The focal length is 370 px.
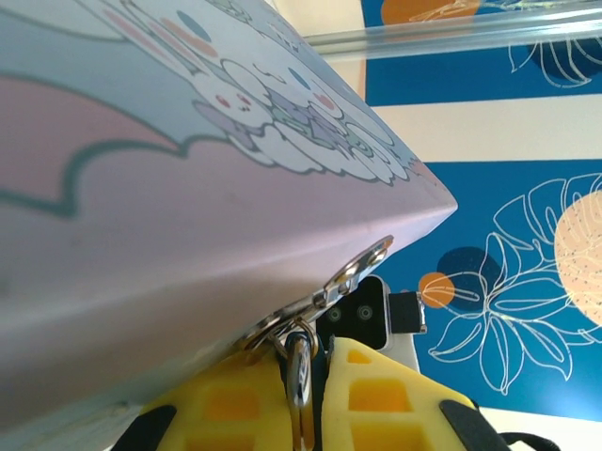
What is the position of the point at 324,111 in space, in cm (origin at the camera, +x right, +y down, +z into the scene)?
(0.8, -4.0, 13.3)

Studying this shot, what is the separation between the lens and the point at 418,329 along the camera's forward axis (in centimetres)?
20.5

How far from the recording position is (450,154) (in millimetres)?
662

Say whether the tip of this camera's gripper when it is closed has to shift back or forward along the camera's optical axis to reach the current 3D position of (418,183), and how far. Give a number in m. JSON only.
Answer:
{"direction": "forward", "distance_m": 0.053}

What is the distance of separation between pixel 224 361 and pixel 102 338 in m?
0.037

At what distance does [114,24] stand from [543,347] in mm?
704

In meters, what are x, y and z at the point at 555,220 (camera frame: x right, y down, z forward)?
(0.420, -0.005, 0.607)

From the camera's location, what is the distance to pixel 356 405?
0.072 metres

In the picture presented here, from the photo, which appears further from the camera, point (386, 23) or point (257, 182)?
point (386, 23)

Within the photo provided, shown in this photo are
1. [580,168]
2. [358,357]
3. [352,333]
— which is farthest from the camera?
[580,168]

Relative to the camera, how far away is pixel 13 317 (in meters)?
0.035

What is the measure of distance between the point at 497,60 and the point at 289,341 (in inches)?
29.53

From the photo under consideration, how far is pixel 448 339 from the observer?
2.048ft

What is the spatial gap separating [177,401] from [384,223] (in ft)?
0.210

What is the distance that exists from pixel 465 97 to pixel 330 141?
0.655m

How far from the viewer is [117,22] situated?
79mm

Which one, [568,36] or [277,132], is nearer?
[277,132]

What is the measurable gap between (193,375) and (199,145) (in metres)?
0.046

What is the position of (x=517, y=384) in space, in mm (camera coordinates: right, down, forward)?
(346, 259, 587)

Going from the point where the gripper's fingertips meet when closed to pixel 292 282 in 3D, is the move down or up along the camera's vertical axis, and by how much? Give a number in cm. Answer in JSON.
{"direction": "up", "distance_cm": 2.3}

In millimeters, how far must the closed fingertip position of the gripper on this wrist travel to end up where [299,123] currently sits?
66

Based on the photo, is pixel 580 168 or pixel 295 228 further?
pixel 580 168

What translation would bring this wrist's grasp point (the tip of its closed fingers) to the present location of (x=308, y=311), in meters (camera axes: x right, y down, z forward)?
(0.000, -0.012, 0.001)

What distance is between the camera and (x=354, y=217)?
8.8 cm

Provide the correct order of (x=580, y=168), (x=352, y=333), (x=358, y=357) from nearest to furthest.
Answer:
(x=358, y=357) < (x=352, y=333) < (x=580, y=168)

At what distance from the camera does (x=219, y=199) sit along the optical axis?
0.061 metres

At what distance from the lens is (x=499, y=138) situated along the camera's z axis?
25.40 inches
